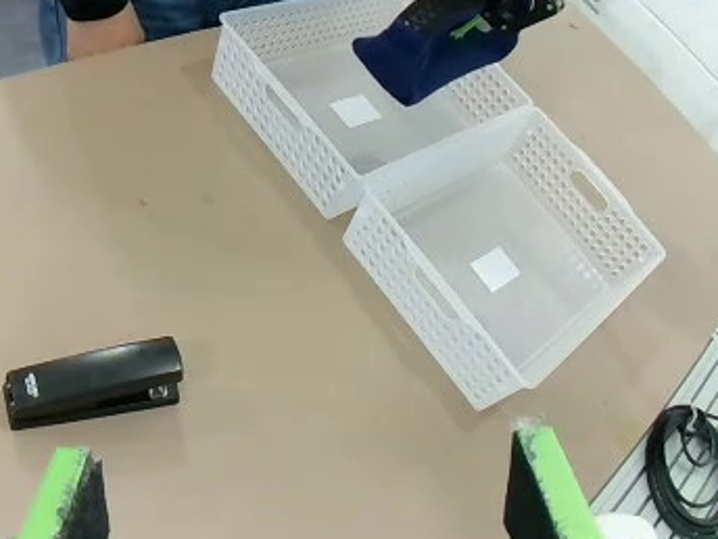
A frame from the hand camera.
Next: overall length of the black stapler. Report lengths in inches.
4.6 inches
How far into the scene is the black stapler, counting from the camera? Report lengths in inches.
18.5 inches
